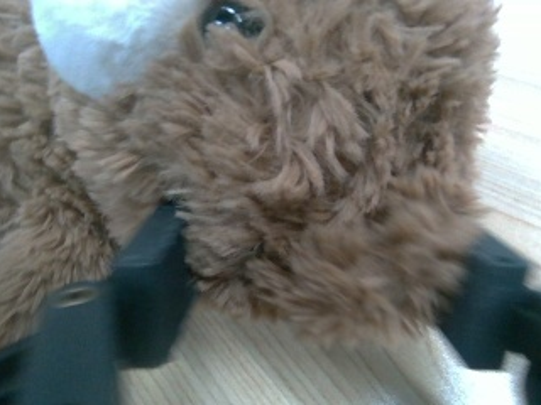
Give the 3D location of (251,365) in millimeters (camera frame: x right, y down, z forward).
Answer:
(-6, 55, 123)

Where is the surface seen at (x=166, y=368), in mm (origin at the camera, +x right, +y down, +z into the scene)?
(-36, 59, 129)

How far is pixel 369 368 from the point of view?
0.115 metres

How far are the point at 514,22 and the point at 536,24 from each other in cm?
1.1

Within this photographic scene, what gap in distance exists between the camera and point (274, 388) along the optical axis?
0.117 meters

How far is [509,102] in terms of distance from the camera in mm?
169

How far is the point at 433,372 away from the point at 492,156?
94 mm

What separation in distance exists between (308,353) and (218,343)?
0.105ft

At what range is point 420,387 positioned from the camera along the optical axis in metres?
0.108

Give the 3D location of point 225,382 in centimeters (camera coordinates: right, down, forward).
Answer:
(-1.5, 6.0, 12.1)

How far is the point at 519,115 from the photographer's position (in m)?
0.163

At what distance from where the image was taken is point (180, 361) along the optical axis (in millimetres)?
129

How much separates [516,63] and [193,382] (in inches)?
8.24

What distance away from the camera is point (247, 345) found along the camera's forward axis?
12.7 cm

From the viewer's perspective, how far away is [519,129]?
158 mm

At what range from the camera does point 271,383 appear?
4.63 inches
